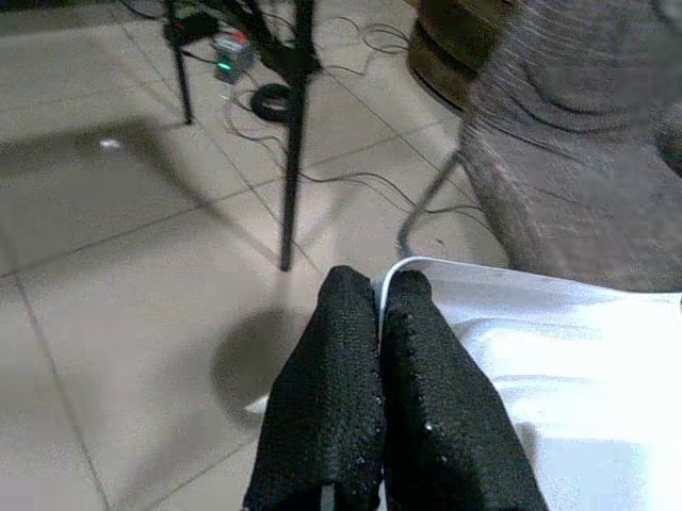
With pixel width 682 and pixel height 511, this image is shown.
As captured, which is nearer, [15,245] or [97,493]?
[97,493]

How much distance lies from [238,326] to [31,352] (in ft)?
1.22

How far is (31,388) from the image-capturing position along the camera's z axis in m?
0.76

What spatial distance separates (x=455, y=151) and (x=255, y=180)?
0.55m

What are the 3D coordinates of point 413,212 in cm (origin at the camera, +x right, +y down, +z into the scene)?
(15.9, -8.8, 98.4)

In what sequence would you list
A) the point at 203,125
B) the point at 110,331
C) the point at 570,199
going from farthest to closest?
the point at 203,125
the point at 110,331
the point at 570,199

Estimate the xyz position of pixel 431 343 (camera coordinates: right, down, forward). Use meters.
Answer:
(0.014, 0.014, 0.067)

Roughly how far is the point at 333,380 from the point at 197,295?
904 millimetres

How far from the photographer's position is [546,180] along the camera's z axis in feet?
2.24

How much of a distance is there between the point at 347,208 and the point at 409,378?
1.08 metres

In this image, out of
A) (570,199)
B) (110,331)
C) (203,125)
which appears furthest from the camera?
(203,125)

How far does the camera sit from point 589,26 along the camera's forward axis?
675 mm

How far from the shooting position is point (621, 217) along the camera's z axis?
0.66m

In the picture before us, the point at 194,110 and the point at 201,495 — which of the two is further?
the point at 194,110

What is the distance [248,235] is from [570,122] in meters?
0.70

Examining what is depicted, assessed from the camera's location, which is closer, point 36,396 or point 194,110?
point 36,396

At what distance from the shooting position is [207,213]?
104.1 centimetres

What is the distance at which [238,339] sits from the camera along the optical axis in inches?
34.09

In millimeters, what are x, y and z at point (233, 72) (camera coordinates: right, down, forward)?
(-341, -556, 1346)

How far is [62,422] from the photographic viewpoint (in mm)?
734

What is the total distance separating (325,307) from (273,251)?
94.1 centimetres

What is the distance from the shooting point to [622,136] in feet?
2.63

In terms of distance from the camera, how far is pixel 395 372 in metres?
0.07
